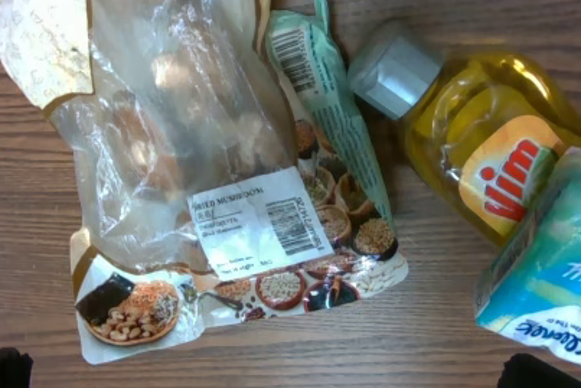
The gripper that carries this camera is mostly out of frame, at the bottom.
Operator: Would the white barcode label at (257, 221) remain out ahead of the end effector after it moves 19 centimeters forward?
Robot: No
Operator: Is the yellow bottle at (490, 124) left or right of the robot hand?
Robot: Right.
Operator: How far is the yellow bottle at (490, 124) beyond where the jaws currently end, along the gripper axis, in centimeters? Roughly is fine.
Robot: That'd be 9 centimeters.
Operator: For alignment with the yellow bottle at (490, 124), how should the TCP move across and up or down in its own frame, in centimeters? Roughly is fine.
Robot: It's 7 centimeters to the right and 3 centimeters up in the gripper's frame.
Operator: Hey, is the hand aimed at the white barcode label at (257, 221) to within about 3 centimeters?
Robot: Yes
